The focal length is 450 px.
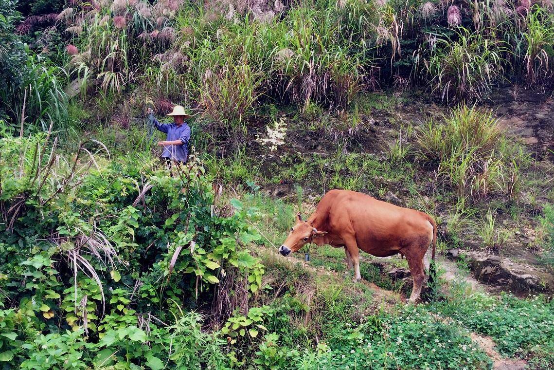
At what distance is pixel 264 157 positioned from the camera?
8773 mm

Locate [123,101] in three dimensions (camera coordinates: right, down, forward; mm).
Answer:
(-3339, -1807, 9883)

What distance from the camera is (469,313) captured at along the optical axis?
5230mm

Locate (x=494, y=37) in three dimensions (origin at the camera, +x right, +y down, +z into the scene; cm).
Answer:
(458, -310, 953)

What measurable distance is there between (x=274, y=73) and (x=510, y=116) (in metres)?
4.87

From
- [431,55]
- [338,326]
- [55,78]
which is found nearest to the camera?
[338,326]

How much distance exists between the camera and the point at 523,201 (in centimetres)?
770

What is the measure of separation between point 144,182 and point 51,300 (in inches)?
63.7

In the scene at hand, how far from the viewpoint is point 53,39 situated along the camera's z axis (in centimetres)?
1107

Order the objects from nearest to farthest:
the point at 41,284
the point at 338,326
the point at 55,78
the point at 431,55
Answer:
the point at 41,284, the point at 338,326, the point at 55,78, the point at 431,55

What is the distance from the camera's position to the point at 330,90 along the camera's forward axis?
9453 millimetres

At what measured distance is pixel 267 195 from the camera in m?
8.10

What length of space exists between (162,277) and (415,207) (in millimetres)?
4685

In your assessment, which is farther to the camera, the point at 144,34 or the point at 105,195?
the point at 144,34

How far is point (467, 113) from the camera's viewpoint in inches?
337

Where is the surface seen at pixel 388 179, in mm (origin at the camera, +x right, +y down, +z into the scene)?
(2024, -92, 8203)

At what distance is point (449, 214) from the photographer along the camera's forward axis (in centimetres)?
754

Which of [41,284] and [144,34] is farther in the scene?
[144,34]

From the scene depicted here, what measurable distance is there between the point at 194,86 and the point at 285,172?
2.80 m

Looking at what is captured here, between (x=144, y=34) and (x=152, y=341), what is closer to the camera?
(x=152, y=341)

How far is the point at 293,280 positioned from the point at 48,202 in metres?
2.84

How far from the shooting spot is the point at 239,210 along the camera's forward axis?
5.41 metres

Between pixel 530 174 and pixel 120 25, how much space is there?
9.05m
